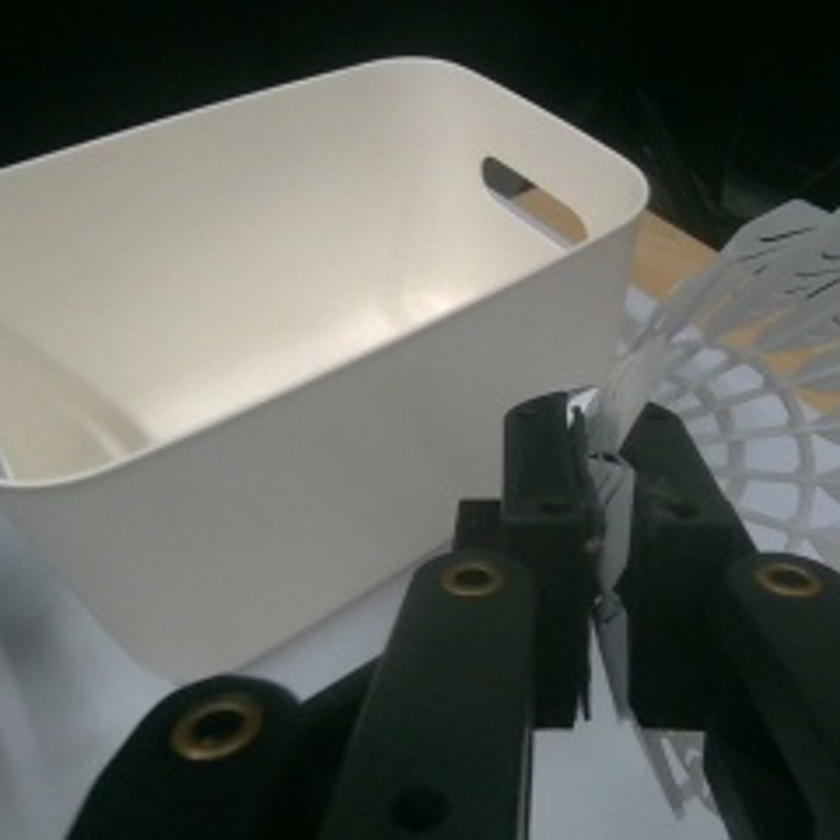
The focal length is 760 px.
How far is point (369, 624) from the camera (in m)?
0.330
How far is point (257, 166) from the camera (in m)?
0.369
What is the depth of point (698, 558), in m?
0.079
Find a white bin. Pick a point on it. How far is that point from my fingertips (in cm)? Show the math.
Where the fingertips would meet: pixel (569, 463), depth ~ 11.2 cm
White bin: pixel (229, 309), depth ~ 40.4 cm
Forward = object depth - fingertip depth = 40.4 - 11.2 = 29.2 cm
Right of the fingertips ~ -15.8 cm
Down from the fingertips ~ -6.4 cm
Total distance = sqrt(forward**2 + right**2 + down**2) = sqrt(29.2**2 + (-15.8)**2 + (-6.4)**2) = 33.8 cm
